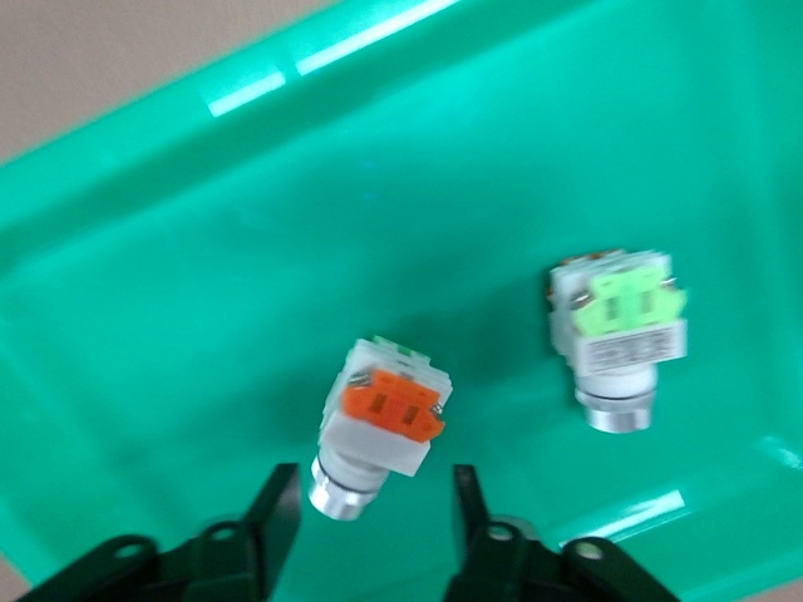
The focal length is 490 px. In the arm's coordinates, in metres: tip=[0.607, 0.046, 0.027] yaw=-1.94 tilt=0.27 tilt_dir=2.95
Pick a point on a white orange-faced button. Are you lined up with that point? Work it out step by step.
White orange-faced button: pixel (380, 419)
Where the gripper would land: (375, 484)
Error right in the picture ≈ 0.003 m
Error up in the picture ≈ 0.028 m
Picture right, in the arm's axes = (cos(yaw), sin(yaw)) = (cos(-1.94), sin(-1.94)) = (-0.361, -0.933)
Picture up, in the arm's axes = (-sin(yaw), cos(yaw)) = (0.933, -0.361)
Move = error right * picture right + error up * picture up = 0.003 * (-0.361, -0.933) + 0.028 * (0.933, -0.361) = (0.025, -0.013) m
New position = tip + move = (0.607, 0.046) + (0.025, -0.013) = (0.632, 0.033) m
Distance to move = sqrt(0.025^2 + (-0.013)^2) = 0.028 m
Lined up (within 0.02 m)? 0.028 >= 0.02, so no
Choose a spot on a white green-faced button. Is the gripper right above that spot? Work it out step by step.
White green-faced button: pixel (620, 327)
Where the gripper would land: (375, 484)
Error right in the picture ≈ 0.081 m
Error up in the picture ≈ 0.054 m
Picture right, in the arm's axes = (cos(yaw), sin(yaw)) = (cos(-1.94), sin(-1.94)) = (-0.361, -0.933)
Picture up, in the arm's axes = (-sin(yaw), cos(yaw)) = (0.933, -0.361)
Move = error right * picture right + error up * picture up = 0.081 * (-0.361, -0.933) + 0.054 * (0.933, -0.361) = (0.021, -0.095) m
New position = tip + move = (0.607, 0.046) + (0.021, -0.095) = (0.628, -0.049) m
Distance to move = sqrt(0.021^2 + (-0.095)^2) = 0.097 m
Lined up (within 0.02 m)? 0.097 >= 0.02, so no
